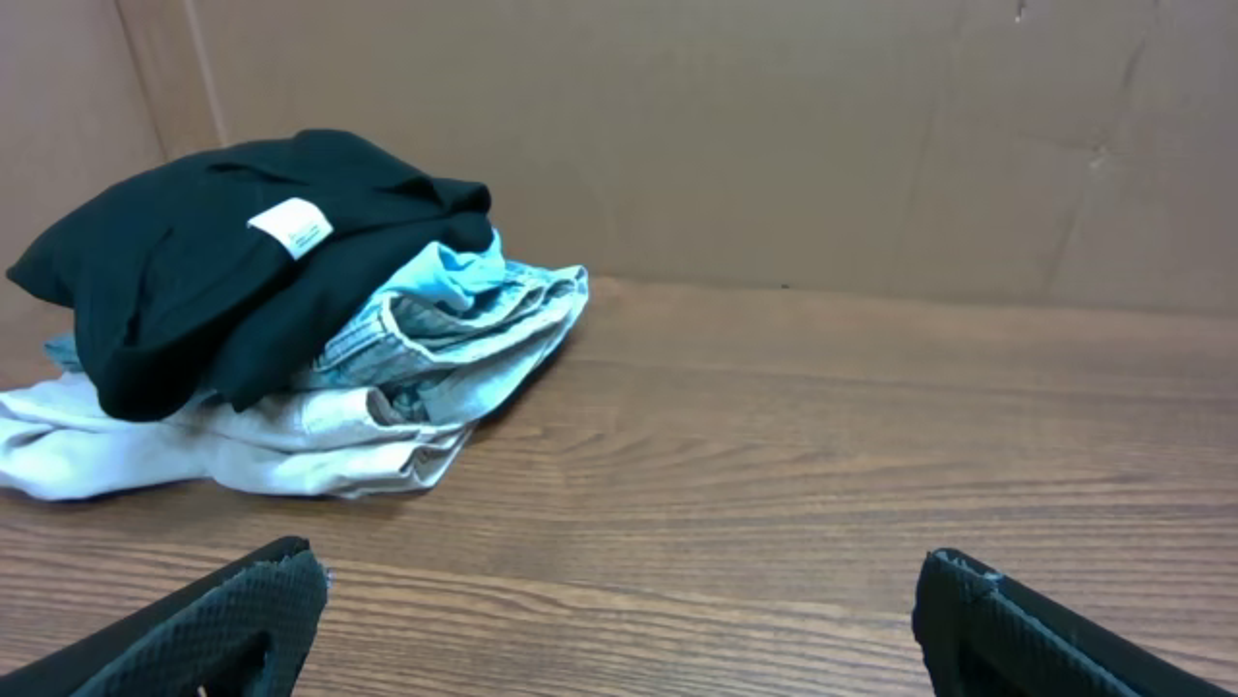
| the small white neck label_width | 0.028 m |
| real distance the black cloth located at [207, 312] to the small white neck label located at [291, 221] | 0.062 m |
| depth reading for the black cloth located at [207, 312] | 0.281 m |
